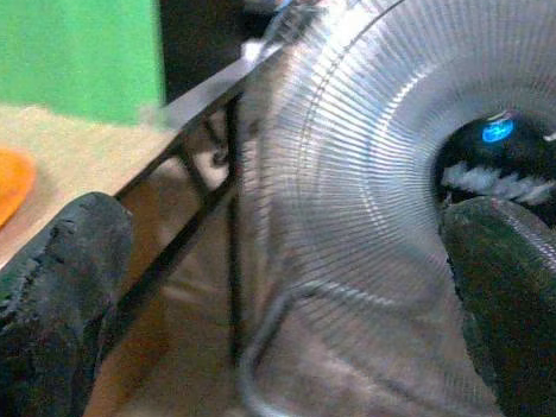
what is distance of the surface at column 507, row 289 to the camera about 8.0 centimeters
